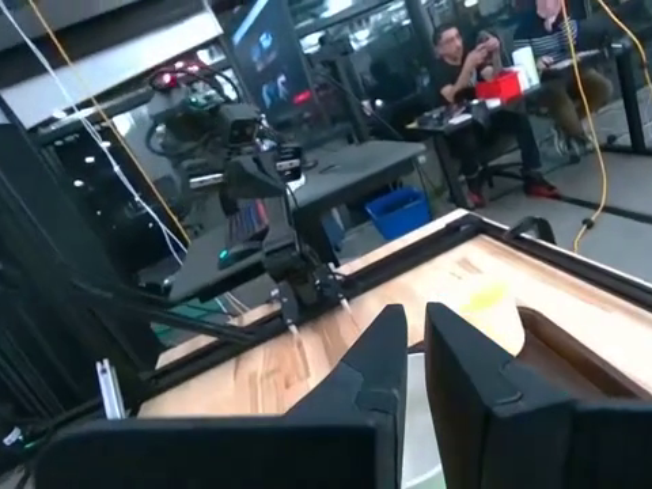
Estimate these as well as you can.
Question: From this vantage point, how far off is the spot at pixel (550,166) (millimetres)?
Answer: 2952 mm

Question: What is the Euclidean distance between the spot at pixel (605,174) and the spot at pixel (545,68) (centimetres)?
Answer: 80.9 cm

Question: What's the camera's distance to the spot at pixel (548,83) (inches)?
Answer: 89.4 in

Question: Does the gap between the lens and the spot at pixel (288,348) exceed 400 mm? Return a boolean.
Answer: True

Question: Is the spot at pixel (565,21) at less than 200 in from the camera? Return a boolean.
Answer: True

